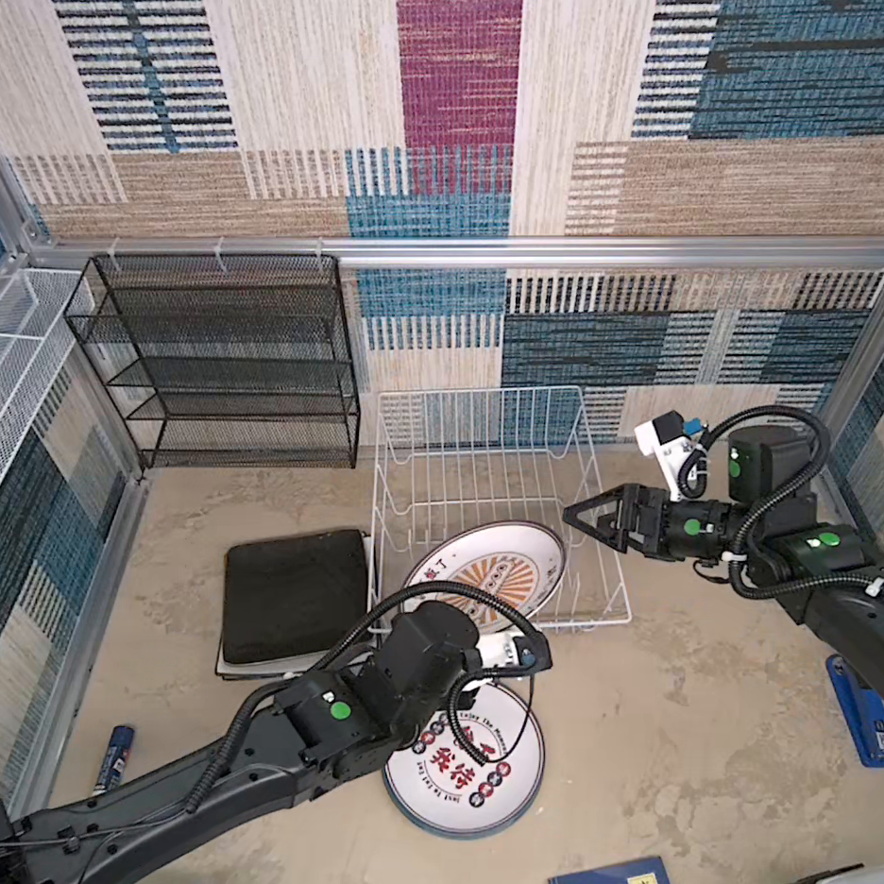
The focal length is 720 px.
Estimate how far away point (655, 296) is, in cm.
104.9
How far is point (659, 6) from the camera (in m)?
0.754
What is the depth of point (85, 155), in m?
0.865
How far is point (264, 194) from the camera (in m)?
0.909
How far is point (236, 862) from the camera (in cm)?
82.3
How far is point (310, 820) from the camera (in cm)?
85.1
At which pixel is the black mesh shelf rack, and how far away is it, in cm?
(212, 361), 111.4 cm
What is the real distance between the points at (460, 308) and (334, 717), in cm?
70.5
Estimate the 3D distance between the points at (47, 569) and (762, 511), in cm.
92.6
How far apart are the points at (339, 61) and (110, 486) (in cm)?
76.0
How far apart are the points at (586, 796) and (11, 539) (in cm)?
79.3
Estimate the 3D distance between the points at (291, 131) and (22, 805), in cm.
90.2
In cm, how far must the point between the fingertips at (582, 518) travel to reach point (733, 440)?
18.8
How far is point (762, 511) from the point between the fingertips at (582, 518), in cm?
20.6
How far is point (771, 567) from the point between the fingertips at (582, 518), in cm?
22.6
